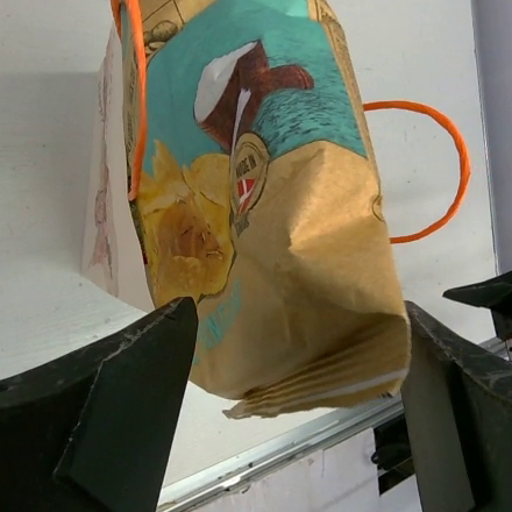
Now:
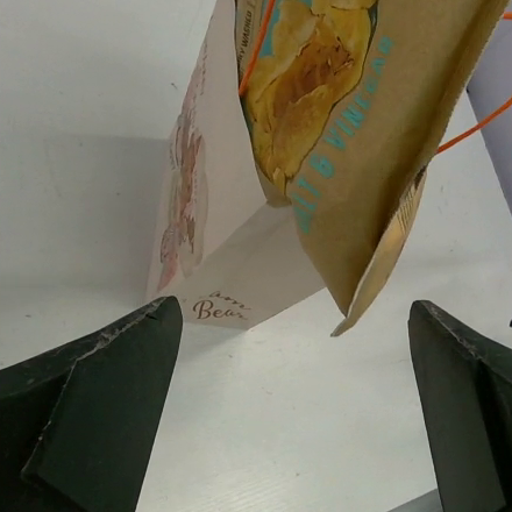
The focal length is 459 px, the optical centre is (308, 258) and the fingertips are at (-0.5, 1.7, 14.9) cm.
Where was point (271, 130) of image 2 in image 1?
[157, 258]
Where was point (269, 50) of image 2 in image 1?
[151, 173]
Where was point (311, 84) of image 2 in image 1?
[187, 247]
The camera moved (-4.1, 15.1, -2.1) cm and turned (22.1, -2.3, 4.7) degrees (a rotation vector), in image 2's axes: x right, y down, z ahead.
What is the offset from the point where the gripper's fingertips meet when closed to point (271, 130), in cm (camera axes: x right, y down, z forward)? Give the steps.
In image 1: (157, 258)
Lens distortion: small
Without the rotation = (157, 258) rotated by (-22.1, 2.3, -4.7) degrees = (174, 456)
Parallax in y = 456 - 130 = 326 px
Pixels from centre = 456 - 258 = 198 px
Depth = (focal length · move down - pixels from centre · move ahead) / parallax = (459 · 15.1 - 198 · (-2.1)) / 326 = (6930.9 - (-415.8)) / 326 = 7346.7 / 326 = 22.5 cm
Right of the camera = (x - centre x) · depth / focal length = (271 - 308) · 22.5 / 459 = -1.8 cm
Down from the camera = (y - centre y) · depth / focal length = (130 - 258) · 22.5 / 459 = -6.3 cm
From the fingertips = (right, down, depth) - fingertips = (-1.8, -6.3, 22.5) - (-0.5, 1.7, 14.9) = (-1.3, -8.0, 7.6) cm
Between the fingers? no
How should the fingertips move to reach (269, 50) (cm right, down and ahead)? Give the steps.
In image 1: (151, 173)
Lens distortion: small
Without the rotation = (151, 173) rotated by (-22.1, 2.3, -4.7) degrees = (171, 365)
Parallax in y = 365 - 50 = 315 px
Pixels from centre = 365 - 258 = 107 px
Depth = (focal length · move down - pixels from centre · move ahead) / parallax = (459 · 15.1 - 107 · (-2.1)) / 315 = (6930.9 - (-224.7)) / 315 = 7155.6 / 315 = 22.7 cm
Right of the camera = (x - centre x) · depth / focal length = (269 - 308) · 22.7 / 459 = -1.9 cm
Down from the camera = (y - centre y) · depth / focal length = (50 - 258) · 22.7 / 459 = -10.3 cm
From the fingertips = (right, down, depth) - fingertips = (-1.9, -10.3, 22.7) - (-0.5, 1.7, 14.9) = (-1.4, -12.0, 7.8) cm
Between the fingers? no
